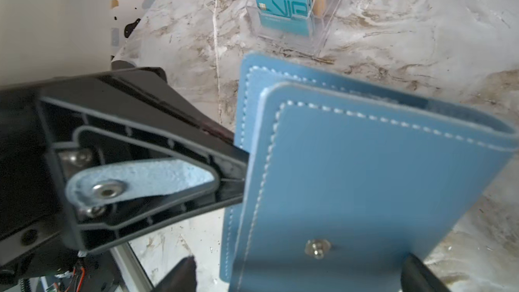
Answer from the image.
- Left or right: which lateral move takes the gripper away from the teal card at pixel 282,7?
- right
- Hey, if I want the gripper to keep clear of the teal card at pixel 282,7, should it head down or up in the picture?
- down
